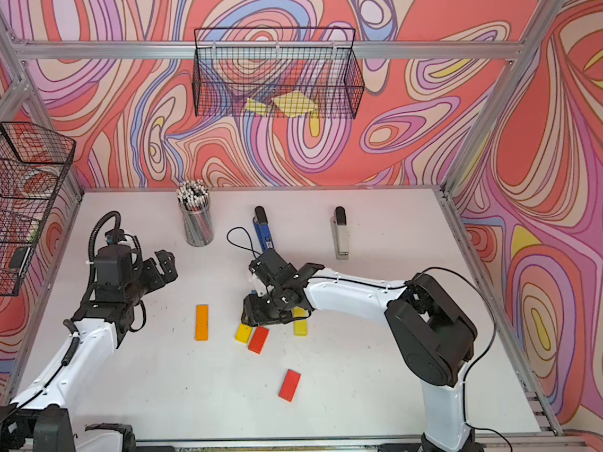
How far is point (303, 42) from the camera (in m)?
0.929
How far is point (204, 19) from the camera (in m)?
0.889
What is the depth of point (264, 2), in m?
0.861
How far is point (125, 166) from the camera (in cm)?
119.9
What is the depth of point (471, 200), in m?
1.159
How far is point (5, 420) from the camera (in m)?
0.416
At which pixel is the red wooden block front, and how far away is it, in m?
(287, 391), 0.838 m
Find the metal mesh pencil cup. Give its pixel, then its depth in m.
(194, 197), 0.956 m
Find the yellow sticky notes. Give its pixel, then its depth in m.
(296, 104), 0.929 m
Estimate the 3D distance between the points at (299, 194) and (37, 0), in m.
0.845
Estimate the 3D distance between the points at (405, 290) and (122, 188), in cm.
97.7
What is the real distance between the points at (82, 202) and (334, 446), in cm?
96.8
